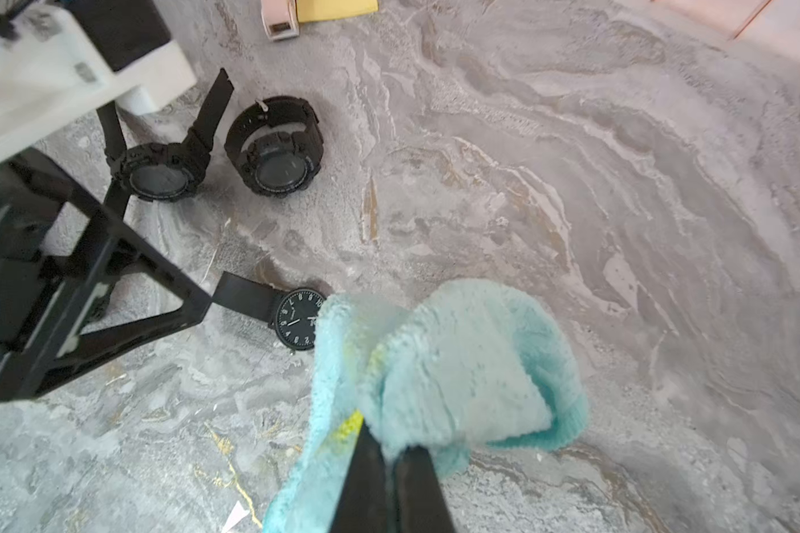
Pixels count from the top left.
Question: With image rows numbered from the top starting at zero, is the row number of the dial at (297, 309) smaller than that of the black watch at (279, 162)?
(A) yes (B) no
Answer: B

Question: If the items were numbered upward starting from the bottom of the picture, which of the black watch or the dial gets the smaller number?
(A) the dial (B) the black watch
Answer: A

